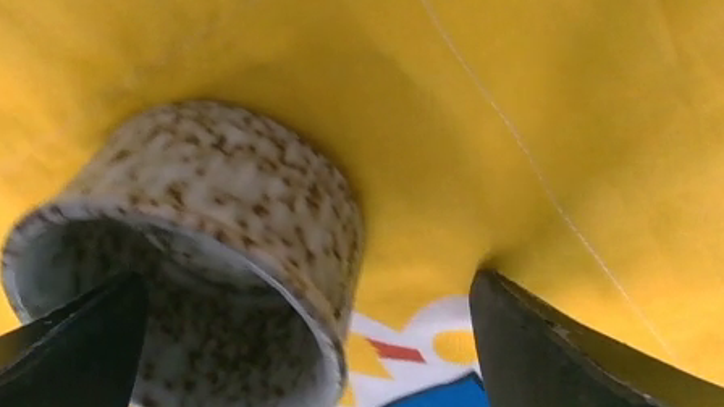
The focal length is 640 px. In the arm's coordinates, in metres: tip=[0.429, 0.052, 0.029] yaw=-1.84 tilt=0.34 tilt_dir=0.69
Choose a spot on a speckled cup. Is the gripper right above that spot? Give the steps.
Speckled cup: at (206, 199)
Where the gripper would land: (316, 260)
Error right in the picture ≈ -0.010 m
Error up in the picture ≈ 0.042 m
Picture right, in the arm's axes = (cos(yaw), sin(yaw)) = (cos(-1.84), sin(-1.84)) = (-0.266, -0.964)
Picture up, in the arm's axes = (-sin(yaw), cos(yaw)) = (0.964, -0.266)
Move = error right · picture right + error up · picture up = -0.010 · (-0.266, -0.964) + 0.042 · (0.964, -0.266) = (0.043, -0.002) m
Target = tip + move = (0.429, 0.052) + (0.043, -0.002) = (0.472, 0.050) m
Distance to move = √(0.043² + (-0.002)²) = 0.043 m
Lined up (within 0.02 m)? 0.043 ≥ 0.02, so no
